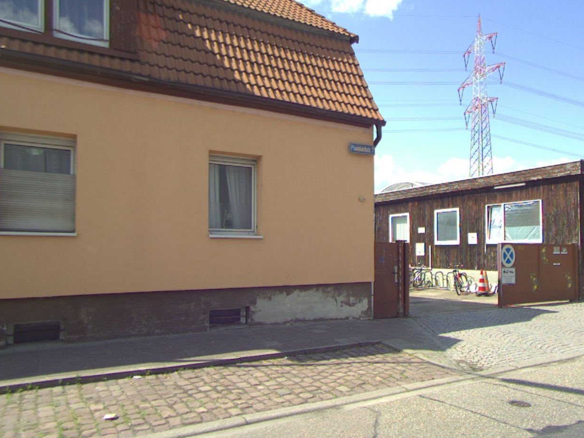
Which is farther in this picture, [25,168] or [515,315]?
[515,315]

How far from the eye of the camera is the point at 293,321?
8.86 metres

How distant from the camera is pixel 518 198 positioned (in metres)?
15.9

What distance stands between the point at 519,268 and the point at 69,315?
11.3 metres

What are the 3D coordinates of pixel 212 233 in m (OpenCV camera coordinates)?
(-1.38, 0.24, 8.22)

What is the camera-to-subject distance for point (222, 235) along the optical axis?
831cm

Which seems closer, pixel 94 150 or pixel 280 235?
pixel 94 150

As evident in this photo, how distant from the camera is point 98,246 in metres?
7.35

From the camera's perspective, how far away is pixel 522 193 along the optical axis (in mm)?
15778

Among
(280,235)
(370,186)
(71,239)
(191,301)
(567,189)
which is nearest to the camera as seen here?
(71,239)

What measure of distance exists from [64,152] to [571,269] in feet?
46.2

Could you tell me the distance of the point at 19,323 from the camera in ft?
23.3

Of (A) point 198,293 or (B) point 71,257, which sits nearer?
(B) point 71,257

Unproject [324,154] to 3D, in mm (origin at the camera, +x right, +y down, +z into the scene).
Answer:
(649, -1231, 9414)

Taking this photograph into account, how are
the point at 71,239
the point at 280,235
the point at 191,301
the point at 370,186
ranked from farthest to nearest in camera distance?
the point at 370,186, the point at 280,235, the point at 191,301, the point at 71,239

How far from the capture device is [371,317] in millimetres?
9684

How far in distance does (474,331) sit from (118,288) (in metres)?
6.21

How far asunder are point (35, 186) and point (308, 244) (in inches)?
185

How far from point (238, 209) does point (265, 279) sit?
1.45 meters

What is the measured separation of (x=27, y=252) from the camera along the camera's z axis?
22.6 feet

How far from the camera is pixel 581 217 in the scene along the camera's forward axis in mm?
14310

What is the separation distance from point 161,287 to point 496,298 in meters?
9.06

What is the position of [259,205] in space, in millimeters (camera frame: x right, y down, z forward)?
(-604, -230, 8673)
